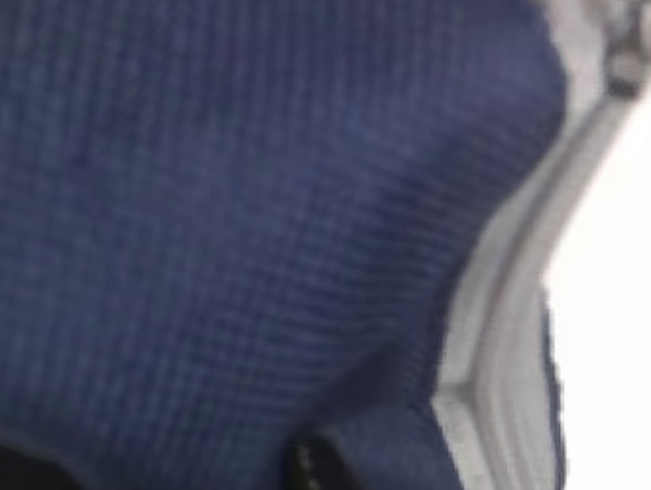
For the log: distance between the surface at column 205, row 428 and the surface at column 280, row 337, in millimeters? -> Roughly 11 millimeters.
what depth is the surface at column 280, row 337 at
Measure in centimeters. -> Roughly 9.3 centimeters.
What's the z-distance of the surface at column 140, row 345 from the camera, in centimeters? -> Roughly 8.5 centimeters.
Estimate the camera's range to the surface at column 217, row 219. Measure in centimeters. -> Roughly 8.6 centimeters.
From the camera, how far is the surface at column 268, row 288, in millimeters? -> Roughly 90 millimeters.
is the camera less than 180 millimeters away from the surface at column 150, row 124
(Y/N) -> Y.
